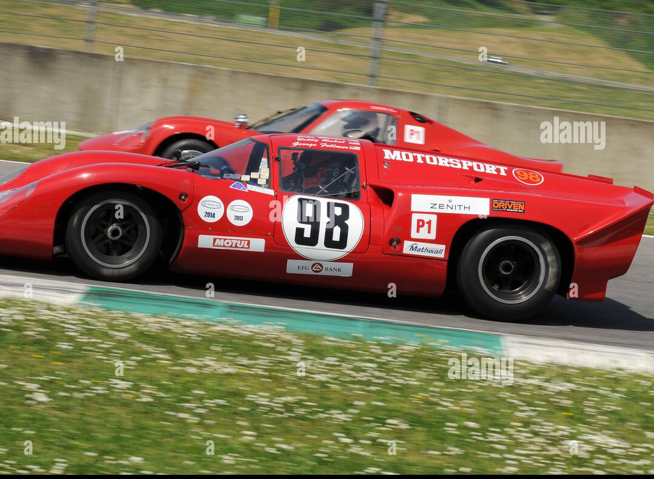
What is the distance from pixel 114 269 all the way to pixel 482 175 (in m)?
2.88

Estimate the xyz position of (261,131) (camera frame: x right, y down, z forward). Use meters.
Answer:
(-0.69, -1.14, 18.93)

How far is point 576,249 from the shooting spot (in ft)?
43.1

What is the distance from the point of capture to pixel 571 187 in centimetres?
1371

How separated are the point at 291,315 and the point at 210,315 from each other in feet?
2.21

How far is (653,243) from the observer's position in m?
20.9

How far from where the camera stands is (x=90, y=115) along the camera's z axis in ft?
88.3

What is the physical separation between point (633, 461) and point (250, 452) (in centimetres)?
198

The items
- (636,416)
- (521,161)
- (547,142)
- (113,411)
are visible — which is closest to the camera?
(113,411)

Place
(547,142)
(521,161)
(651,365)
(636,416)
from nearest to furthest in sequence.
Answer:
(636,416), (651,365), (521,161), (547,142)

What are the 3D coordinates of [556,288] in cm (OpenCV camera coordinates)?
(168, 36, 1329)

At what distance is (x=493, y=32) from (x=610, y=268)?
49.5 ft

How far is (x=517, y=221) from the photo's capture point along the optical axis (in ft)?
43.1

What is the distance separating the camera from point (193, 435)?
810 cm

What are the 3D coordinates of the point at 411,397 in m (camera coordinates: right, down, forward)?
(0.45, 0.85, 9.69)

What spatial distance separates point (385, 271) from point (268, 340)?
6.80 ft

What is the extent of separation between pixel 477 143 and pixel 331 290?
18.0 feet

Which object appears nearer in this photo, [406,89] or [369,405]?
[369,405]

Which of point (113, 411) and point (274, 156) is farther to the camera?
point (274, 156)

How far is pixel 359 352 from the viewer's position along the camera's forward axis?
36.3ft

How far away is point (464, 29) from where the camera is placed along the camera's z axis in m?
28.3

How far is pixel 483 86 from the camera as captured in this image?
29571mm

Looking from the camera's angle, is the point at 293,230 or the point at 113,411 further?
the point at 293,230
